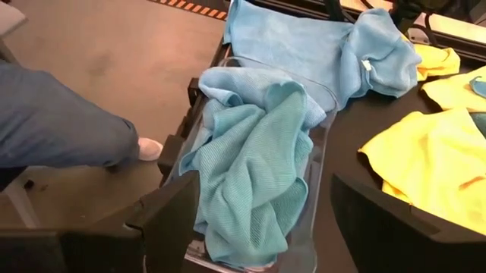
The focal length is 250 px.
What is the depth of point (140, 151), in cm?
113.0
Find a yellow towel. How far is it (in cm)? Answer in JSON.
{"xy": [426, 154], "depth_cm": 39.4}
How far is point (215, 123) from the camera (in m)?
0.28
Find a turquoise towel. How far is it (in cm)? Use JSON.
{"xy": [250, 162], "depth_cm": 25.9}
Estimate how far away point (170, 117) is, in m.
1.30
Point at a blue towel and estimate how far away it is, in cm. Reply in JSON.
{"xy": [357, 58], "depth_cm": 46.7}
